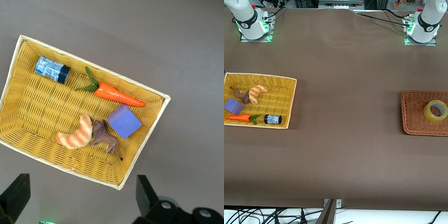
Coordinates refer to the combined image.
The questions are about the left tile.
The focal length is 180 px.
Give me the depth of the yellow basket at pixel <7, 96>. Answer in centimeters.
Somewhere near 45.8 centimeters.
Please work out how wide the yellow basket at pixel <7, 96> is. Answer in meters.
Probably around 0.380 meters.
